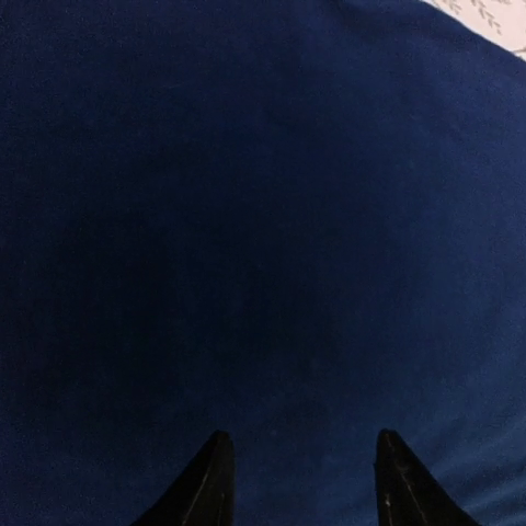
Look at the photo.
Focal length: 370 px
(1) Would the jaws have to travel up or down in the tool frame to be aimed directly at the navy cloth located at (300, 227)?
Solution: Go up.
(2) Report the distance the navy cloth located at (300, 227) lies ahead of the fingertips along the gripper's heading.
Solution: 51 mm in the pointing direction.
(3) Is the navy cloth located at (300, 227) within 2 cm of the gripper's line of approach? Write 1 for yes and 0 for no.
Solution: 0
